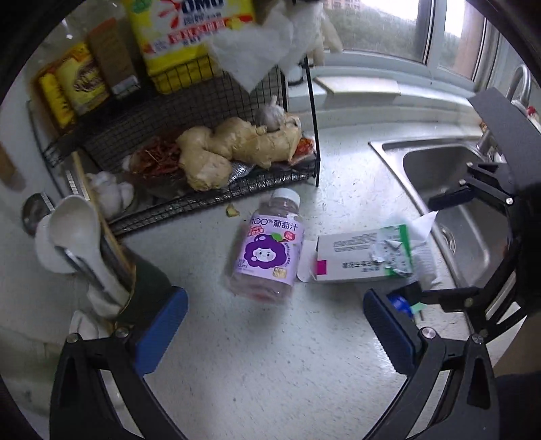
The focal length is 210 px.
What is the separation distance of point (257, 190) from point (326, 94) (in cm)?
23.3

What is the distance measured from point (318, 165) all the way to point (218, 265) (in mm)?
220

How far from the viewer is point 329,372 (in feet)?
0.666

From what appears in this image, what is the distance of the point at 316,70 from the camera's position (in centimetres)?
31.7

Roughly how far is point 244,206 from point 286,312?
0.179 m

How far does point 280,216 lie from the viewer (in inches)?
10.57

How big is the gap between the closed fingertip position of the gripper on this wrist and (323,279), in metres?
0.120

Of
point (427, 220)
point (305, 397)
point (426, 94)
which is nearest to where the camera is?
point (305, 397)

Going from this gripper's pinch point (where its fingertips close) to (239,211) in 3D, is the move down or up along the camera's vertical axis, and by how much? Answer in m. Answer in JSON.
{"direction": "up", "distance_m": 0.060}

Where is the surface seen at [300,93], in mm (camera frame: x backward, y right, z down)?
(-358, 56, -273)

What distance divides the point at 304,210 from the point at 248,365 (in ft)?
0.795

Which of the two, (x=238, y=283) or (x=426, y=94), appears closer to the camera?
(x=238, y=283)

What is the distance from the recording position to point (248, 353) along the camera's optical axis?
0.226m

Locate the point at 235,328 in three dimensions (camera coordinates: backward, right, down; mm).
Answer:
(-244, -48, 132)

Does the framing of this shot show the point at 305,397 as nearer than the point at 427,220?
Yes

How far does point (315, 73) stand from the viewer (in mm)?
322

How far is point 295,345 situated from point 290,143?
271 mm

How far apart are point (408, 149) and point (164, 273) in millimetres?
563

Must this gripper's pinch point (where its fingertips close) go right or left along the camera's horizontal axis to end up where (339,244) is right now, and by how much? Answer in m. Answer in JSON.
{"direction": "right", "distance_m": 0.084}

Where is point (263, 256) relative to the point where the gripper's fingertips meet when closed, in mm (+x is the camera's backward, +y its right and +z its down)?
(-111, -10, 0)

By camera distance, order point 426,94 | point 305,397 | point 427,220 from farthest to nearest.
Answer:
point 426,94 > point 427,220 > point 305,397

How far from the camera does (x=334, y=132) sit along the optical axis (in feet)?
1.369

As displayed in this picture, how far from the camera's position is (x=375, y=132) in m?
0.412

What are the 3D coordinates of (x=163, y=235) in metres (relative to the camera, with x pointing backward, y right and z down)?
(-0.323, -0.189, 0.015)

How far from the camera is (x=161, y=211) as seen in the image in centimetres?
30.0

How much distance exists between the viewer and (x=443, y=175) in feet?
1.381
